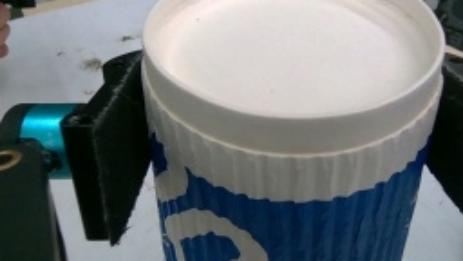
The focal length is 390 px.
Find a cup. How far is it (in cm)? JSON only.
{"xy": [293, 153], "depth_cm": 6.5}
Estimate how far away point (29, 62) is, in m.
0.452
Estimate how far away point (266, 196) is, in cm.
7.1
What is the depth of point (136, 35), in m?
0.504
